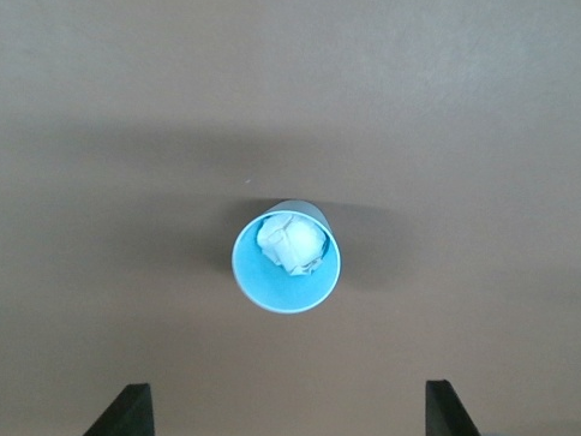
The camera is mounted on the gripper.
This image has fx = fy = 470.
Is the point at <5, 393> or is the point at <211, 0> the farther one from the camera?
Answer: the point at <5, 393>
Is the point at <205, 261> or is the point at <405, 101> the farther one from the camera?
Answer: the point at <205, 261>
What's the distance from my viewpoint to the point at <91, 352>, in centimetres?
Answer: around 46.2 centimetres
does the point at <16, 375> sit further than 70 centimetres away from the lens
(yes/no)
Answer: no
